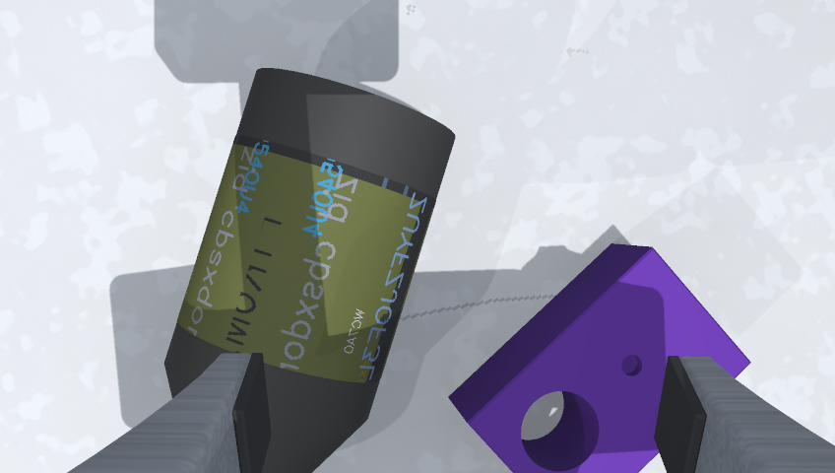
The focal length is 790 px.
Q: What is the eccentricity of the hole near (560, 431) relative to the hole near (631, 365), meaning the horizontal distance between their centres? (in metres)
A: around 0.02 meters
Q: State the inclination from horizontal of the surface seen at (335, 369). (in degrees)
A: around 28 degrees
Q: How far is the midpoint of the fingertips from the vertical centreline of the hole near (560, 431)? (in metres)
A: around 0.04 meters
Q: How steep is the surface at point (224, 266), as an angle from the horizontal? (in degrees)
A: around 43 degrees
